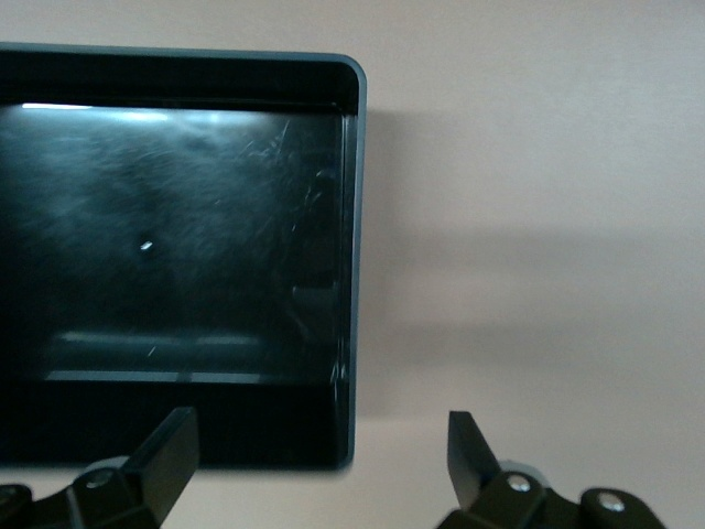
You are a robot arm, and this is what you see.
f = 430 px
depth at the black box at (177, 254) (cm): 32.6
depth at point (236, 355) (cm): 34.7
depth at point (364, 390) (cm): 35.9
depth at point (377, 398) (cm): 36.1
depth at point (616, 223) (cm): 33.0
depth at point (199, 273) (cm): 33.0
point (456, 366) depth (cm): 35.5
